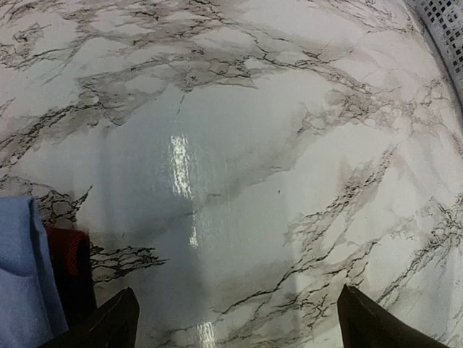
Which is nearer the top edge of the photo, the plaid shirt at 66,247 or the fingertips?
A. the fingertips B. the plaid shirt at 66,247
B.
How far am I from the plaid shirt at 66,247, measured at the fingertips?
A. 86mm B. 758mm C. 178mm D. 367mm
A.
